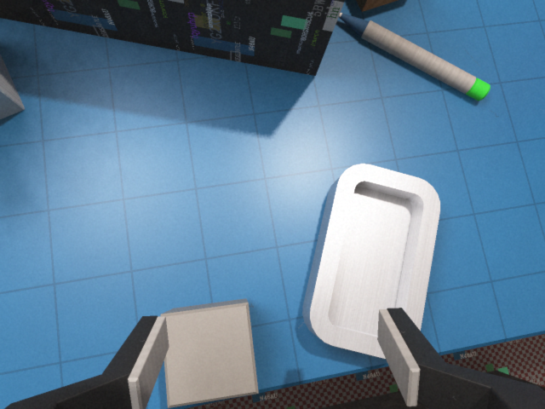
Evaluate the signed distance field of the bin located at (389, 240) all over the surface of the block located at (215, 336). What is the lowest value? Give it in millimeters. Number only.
25
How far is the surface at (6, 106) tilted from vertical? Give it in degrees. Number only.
0
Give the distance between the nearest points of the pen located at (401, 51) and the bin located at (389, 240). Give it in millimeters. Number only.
61
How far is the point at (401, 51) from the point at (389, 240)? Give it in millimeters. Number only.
98
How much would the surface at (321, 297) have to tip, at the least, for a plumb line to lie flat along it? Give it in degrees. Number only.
90
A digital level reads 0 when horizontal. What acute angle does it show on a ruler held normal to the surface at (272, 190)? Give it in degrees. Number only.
90
